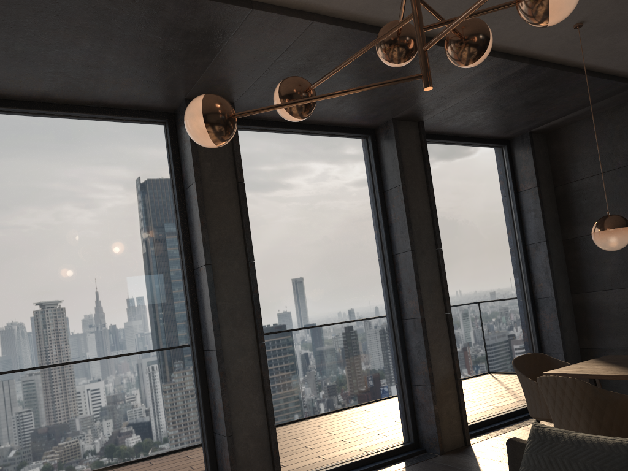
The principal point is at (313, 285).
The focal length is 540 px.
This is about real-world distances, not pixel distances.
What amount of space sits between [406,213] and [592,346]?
8.87ft

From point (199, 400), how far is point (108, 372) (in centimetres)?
67

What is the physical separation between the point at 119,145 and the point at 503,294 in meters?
4.08

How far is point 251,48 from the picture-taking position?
129 inches

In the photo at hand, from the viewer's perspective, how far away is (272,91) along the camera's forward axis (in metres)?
3.94

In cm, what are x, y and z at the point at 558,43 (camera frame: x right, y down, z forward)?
(176, -174, 390)

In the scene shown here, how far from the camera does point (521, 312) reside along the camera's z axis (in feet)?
19.4

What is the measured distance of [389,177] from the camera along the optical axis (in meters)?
4.97

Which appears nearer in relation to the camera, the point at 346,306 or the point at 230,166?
the point at 230,166

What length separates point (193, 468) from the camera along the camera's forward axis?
12.8 ft

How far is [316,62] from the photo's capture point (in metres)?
3.58

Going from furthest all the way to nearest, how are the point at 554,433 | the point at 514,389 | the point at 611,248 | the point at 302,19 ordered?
the point at 514,389, the point at 611,248, the point at 302,19, the point at 554,433

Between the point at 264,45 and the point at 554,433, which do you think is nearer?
the point at 554,433

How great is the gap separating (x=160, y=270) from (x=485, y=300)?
3377 mm

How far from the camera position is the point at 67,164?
3.69 m

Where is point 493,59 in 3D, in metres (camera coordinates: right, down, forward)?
(1.30, -1.63, 3.91)

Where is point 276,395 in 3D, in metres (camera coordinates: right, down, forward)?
(-0.29, 0.88, 4.30)

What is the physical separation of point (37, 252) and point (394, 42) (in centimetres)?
260

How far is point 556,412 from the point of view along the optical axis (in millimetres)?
3132

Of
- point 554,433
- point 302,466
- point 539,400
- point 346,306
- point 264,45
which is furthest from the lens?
point 346,306

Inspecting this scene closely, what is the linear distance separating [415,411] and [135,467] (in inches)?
97.4

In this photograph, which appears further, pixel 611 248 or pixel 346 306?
pixel 346 306

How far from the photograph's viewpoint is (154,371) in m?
3.83
